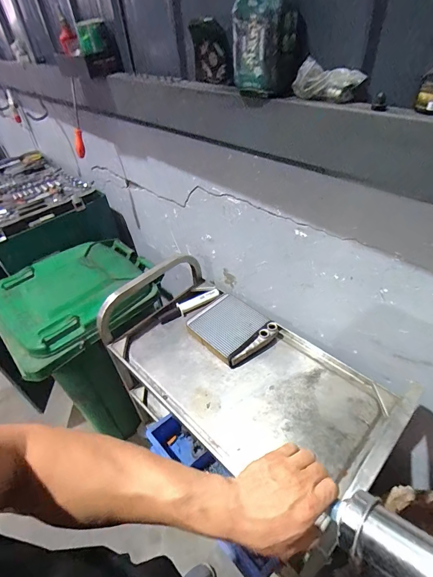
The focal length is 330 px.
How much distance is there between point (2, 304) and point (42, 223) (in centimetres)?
35.8

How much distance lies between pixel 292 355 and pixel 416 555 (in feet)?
2.091

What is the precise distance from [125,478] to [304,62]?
2.095 ft

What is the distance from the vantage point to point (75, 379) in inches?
43.41

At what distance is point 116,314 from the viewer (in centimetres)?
105.4

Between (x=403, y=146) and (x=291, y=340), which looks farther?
(x=291, y=340)

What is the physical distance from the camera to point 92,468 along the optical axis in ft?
1.090

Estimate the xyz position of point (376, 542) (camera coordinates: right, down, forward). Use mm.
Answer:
(158, 251, 323)

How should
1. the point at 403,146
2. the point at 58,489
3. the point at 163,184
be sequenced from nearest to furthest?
the point at 58,489 → the point at 403,146 → the point at 163,184

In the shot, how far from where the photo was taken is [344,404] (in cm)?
81.5

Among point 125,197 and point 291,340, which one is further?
point 125,197

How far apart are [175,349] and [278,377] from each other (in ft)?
1.071

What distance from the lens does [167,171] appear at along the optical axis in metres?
1.141

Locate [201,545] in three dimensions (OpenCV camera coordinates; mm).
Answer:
(-53, 897, 1141)

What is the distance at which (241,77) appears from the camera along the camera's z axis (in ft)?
1.958

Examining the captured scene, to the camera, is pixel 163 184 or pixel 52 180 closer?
pixel 163 184

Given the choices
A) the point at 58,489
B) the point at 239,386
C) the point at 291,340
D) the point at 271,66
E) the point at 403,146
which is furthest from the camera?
the point at 291,340

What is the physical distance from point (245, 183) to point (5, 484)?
765 millimetres

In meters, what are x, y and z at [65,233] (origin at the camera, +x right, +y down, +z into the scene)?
(-0.664, -0.241, 1.426)

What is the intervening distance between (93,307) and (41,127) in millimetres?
1144

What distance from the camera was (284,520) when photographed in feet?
1.100

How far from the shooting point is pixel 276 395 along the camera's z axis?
0.848m

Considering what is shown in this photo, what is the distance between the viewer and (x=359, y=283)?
2.465 ft
